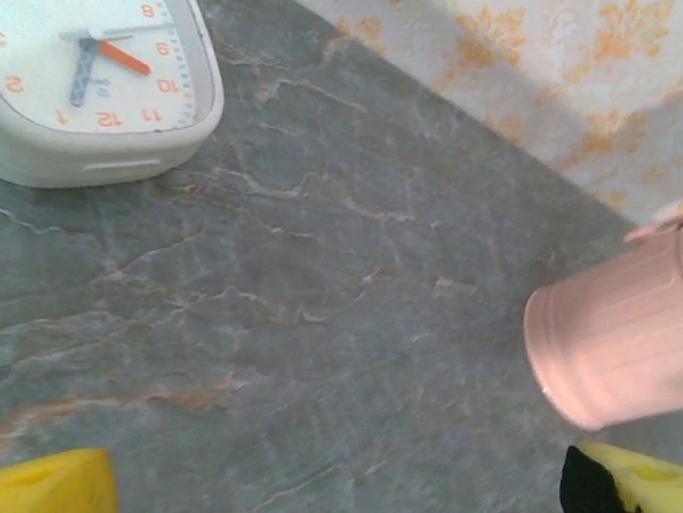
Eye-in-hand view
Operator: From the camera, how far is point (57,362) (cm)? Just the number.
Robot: 18.4
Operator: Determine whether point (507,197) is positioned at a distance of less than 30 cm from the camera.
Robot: no
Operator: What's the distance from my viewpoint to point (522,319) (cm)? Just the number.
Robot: 34.7
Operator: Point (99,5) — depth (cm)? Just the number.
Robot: 20.7
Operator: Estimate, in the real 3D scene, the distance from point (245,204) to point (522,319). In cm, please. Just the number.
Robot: 18.7
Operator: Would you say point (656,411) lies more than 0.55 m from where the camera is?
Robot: no
